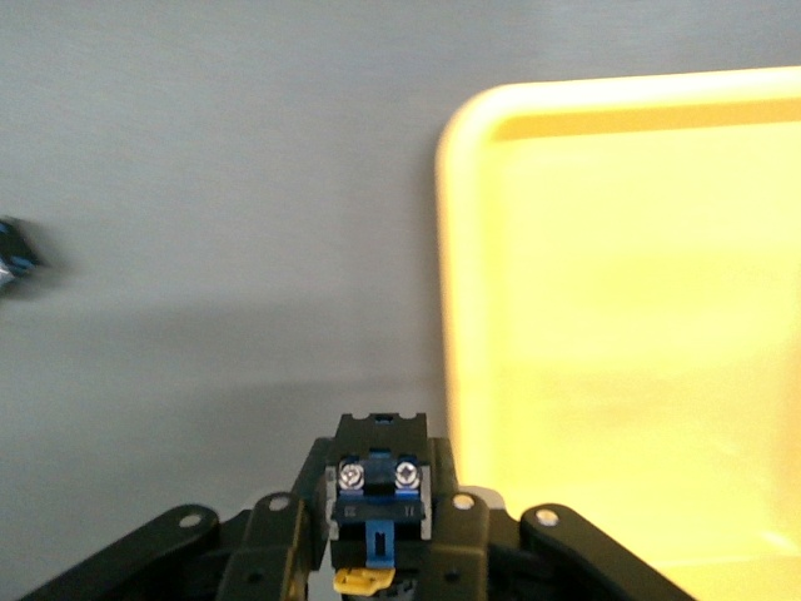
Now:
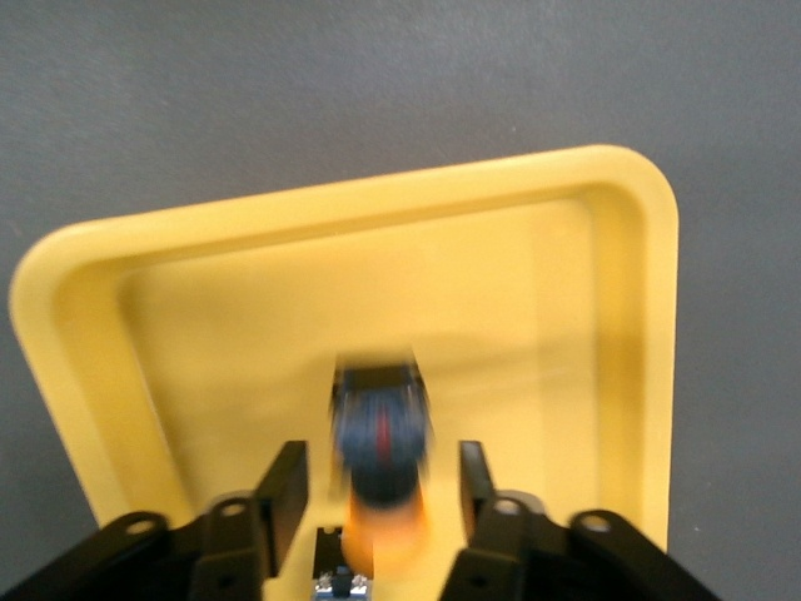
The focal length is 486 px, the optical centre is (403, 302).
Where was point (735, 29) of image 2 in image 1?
out of view
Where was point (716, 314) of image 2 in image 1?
out of view
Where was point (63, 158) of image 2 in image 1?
[469, 45]
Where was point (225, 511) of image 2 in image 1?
on the gripper
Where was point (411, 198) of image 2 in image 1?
[759, 90]
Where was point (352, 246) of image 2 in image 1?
[673, 140]
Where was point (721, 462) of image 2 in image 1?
out of view
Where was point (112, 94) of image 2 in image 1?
out of view
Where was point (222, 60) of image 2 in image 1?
out of view
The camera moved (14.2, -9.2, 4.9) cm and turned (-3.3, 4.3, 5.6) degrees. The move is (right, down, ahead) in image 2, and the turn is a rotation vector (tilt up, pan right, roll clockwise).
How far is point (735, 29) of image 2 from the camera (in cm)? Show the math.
Same point in image 1: out of view, so can't triangulate
Depth by eye ~ 21.3 cm
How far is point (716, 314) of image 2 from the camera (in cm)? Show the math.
Same point in image 1: out of view, so can't triangulate
Depth by eye ~ 25.5 cm
